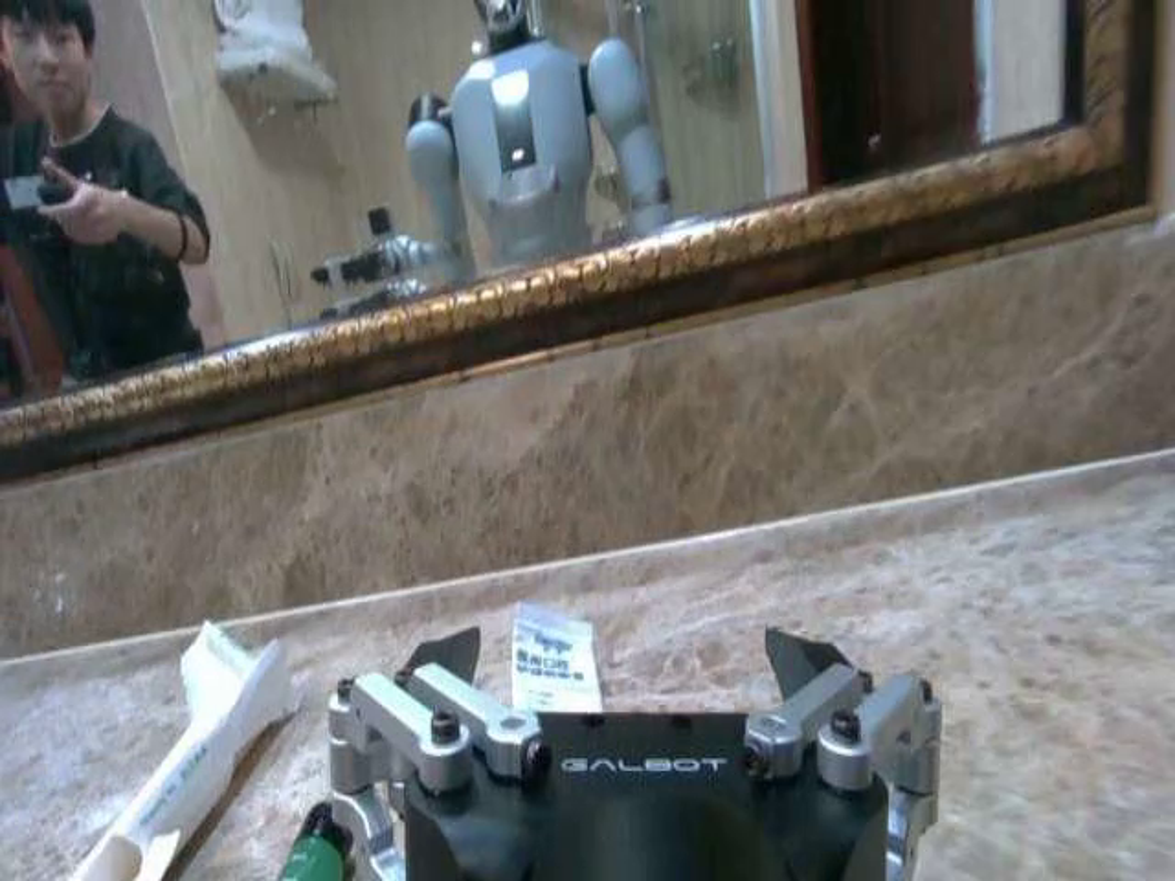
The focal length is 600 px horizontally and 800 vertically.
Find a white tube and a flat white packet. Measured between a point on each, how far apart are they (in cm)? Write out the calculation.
White tube: pixel (190, 746), depth ~ 31.9 cm
Flat white packet: pixel (555, 661), depth ~ 34.7 cm
Difference in the image plane ~ 19.6 cm
Depth difference = 34.7 - 31.9 = 2.8 cm
Distance = sqrt(difference in the image plane**2 + depth difference**2) = sqrt(19.6**2 + 2.8**2) = 19.8 cm
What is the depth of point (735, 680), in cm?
32.2
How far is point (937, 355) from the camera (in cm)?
41.8
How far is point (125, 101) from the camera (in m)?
1.828
